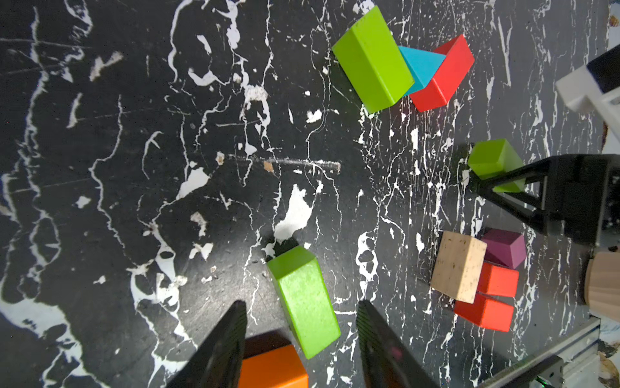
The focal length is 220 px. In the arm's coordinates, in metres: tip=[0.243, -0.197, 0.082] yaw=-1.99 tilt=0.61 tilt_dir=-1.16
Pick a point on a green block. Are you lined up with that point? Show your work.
Green block: at (295, 270)
Spot straight below the gripper: (268, 268)
Offset right in the image ≈ 0.014 m
Offset up in the image ≈ 0.002 m
Image right, in the arm's axes = (cos(yaw), sin(yaw)) = (cos(-1.99), sin(-1.99)) = (-0.407, -0.913)
Image up, in the arm's axes = (-sin(yaw), cos(yaw)) = (0.913, -0.407)
Move = offset right × image right + offset up × image up = 0.014 × (-0.407, -0.913) + 0.002 × (0.913, -0.407) = (-0.004, -0.014) m
Goal = tip + move = (0.243, -0.197) + (-0.004, -0.014) = (0.239, -0.211) m
Distance to move = √((-0.004)² + (-0.014)²) = 0.015 m
Lined up (within 0.02 m)? 0.015 < 0.02, so yes
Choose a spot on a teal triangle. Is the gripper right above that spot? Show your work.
Teal triangle: at (423, 61)
Spot straight below the gripper: (268, 268)
Offset right in the image ≈ 0.122 m
Offset up in the image ≈ 0.143 m
Image right, in the arm's axes = (cos(yaw), sin(yaw)) = (cos(-1.99), sin(-1.99)) = (-0.407, -0.913)
Image up, in the arm's axes = (-sin(yaw), cos(yaw)) = (0.913, -0.407)
Move = offset right × image right + offset up × image up = 0.122 × (-0.407, -0.913) + 0.143 × (0.913, -0.407) = (0.081, -0.170) m
Goal = tip + move = (0.243, -0.197) + (0.081, -0.170) = (0.324, -0.367) m
Distance to move = √(0.081² + (-0.170)²) = 0.188 m
Lined up (within 0.02 m)? 0.188 ≥ 0.02, so no
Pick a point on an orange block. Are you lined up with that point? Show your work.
Orange block: at (274, 369)
Spot straight below the gripper: (268, 268)
Offset right in the image ≈ 0.004 m
Offset up in the image ≈ -0.065 m
Image right, in the arm's axes = (cos(yaw), sin(yaw)) = (cos(-1.99), sin(-1.99)) = (-0.407, -0.913)
Image up, in the arm's axes = (-sin(yaw), cos(yaw)) = (0.913, -0.407)
Move = offset right × image right + offset up × image up = 0.004 × (-0.407, -0.913) + (-0.065) × (0.913, -0.407) = (-0.061, 0.023) m
Goal = tip + move = (0.243, -0.197) + (-0.061, 0.023) = (0.182, -0.174) m
Distance to move = √((-0.061)² + 0.023²) = 0.065 m
Lined up (within 0.02 m)? 0.065 ≥ 0.02, so no
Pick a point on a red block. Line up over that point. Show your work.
Red block: at (436, 94)
Spot straight below the gripper: (268, 268)
Offset right in the image ≈ 0.146 m
Offset up in the image ≈ 0.124 m
Image right, in the arm's axes = (cos(yaw), sin(yaw)) = (cos(-1.99), sin(-1.99)) = (-0.407, -0.913)
Image up, in the arm's axes = (-sin(yaw), cos(yaw)) = (0.913, -0.407)
Move = offset right × image right + offset up × image up = 0.146 × (-0.407, -0.913) + 0.124 × (0.913, -0.407) = (0.054, -0.184) m
Goal = tip + move = (0.243, -0.197) + (0.054, -0.184) = (0.297, -0.381) m
Distance to move = √(0.054² + (-0.184)²) = 0.192 m
Lined up already (within 0.02 m)? 0.192 ≥ 0.02, so no
